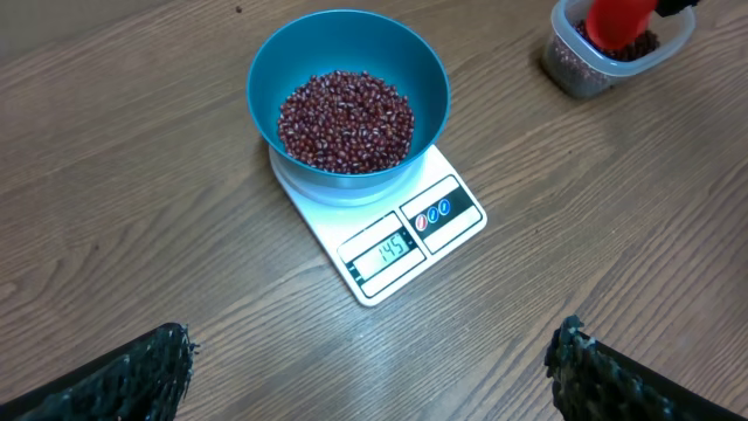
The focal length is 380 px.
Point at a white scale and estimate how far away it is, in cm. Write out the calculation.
Pixel: (388, 227)
Edge pixels: (314, 232), (438, 150)
Size in pixels = sqrt((438 - 314)**2 + (232 - 150)**2) = 149 px
Physical size ~ 14.9 cm
Depth = focal length * physical size / size in pixels = 380 * 14.9 / 149 = 38.0 cm
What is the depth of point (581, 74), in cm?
41.7
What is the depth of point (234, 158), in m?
0.39
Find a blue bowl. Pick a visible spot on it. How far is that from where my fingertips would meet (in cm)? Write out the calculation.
Where the fingertips would meet: pixel (371, 346), depth ~ 9.5 cm
Blue bowl: pixel (336, 40), depth ~ 35.7 cm
Forward = object depth - fingertip depth = 35.7 - 9.5 = 26.2 cm
Right of the fingertips ~ -3.6 cm
Down from the fingertips ~ -19.5 cm
Distance = sqrt(forward**2 + right**2 + down**2) = sqrt(26.2**2 + (-3.6)**2 + (-19.5)**2) = 32.9 cm
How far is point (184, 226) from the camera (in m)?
0.36
